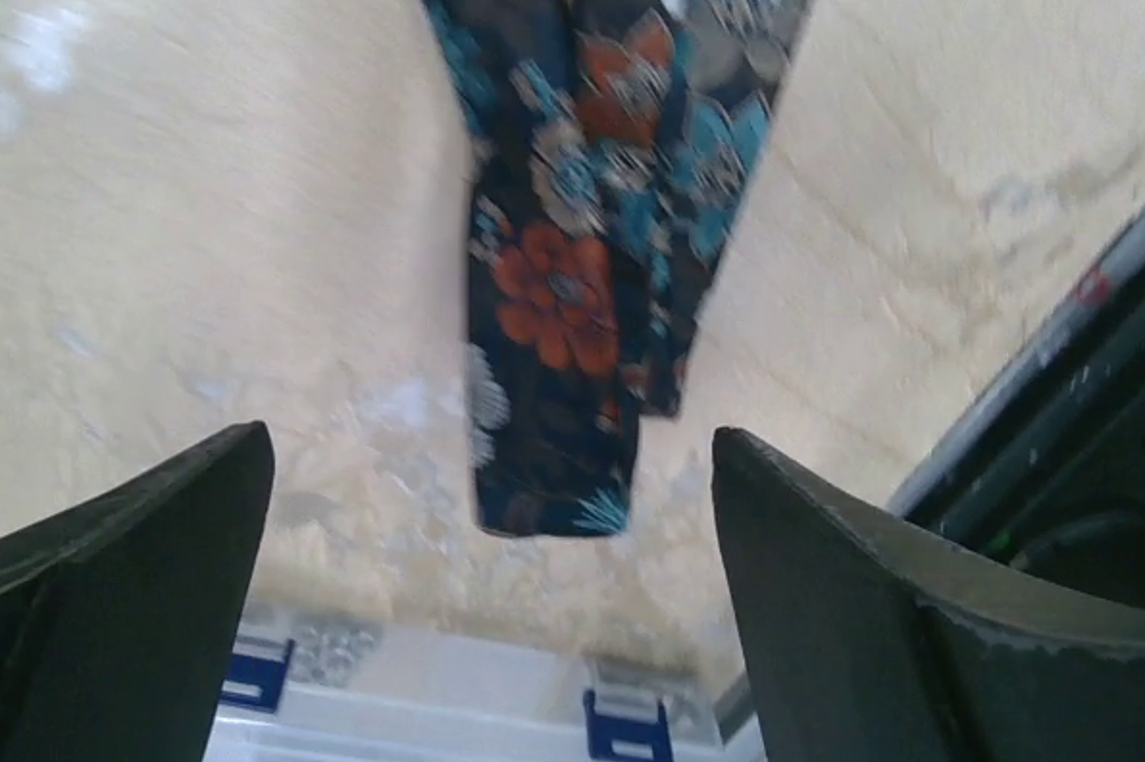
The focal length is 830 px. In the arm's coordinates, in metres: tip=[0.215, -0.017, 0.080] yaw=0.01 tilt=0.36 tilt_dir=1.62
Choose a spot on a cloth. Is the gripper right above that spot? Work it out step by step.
Cloth: pixel (618, 85)
Where the gripper would land: (496, 366)
Error right in the picture ≈ 0.025 m
Error up in the picture ≈ 0.050 m
Picture right, in the arm's axes = (cos(yaw), sin(yaw)) = (cos(0.01), sin(0.01)) = (1.000, 0.010)
Picture up, in the arm's axes = (-sin(yaw), cos(yaw)) = (-0.010, 1.000)
Move = error right · picture right + error up · picture up = 0.025 · (1.000, 0.010) + 0.050 · (-0.010, 1.000) = (0.025, 0.050) m
Target = tip + move = (0.215, -0.017) + (0.025, 0.050) = (0.240, 0.033) m
Distance to move = √(0.025² + 0.050²) = 0.056 m
Lined up (within 0.02 m)? 0.056 ≥ 0.02, so no
